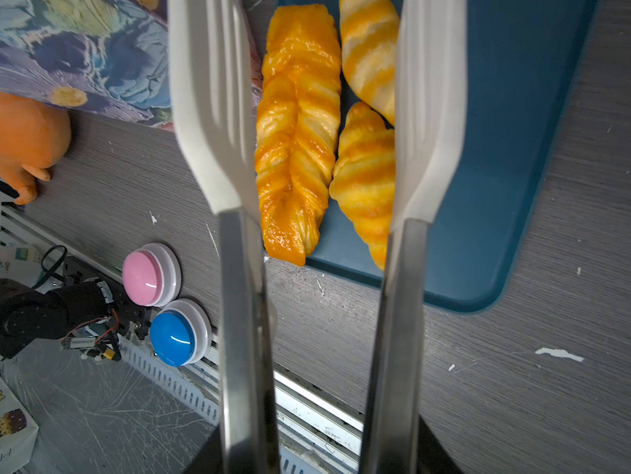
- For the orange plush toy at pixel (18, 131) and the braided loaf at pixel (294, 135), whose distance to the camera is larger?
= orange plush toy
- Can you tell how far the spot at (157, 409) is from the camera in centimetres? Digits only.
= 42.7
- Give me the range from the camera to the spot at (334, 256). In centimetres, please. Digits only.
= 29.2
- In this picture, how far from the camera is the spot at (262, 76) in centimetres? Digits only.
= 29.2
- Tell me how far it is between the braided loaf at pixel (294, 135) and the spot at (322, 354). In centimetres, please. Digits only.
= 23.3
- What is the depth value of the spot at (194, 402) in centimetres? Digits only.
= 39.5
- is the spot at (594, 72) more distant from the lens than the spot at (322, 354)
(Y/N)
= N.
